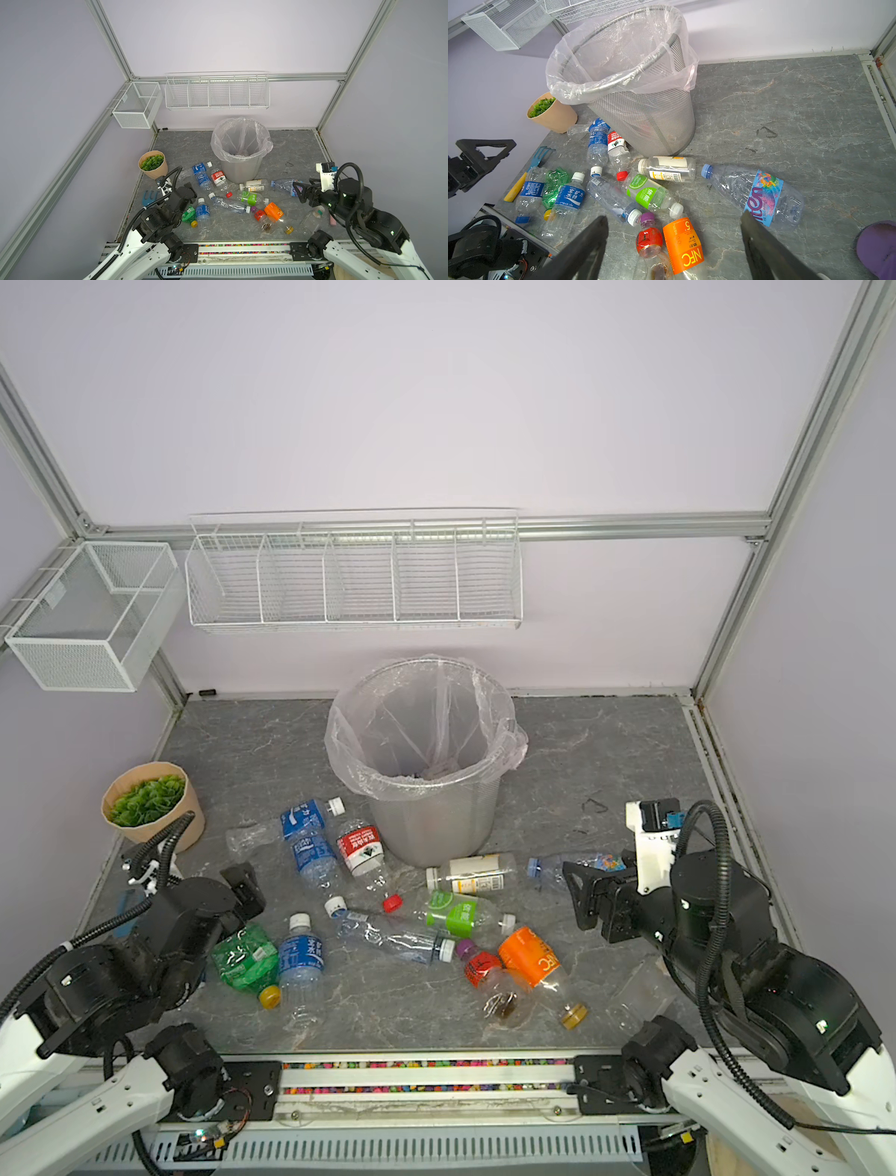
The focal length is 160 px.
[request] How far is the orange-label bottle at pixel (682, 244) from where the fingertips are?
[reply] 24.9 centimeters
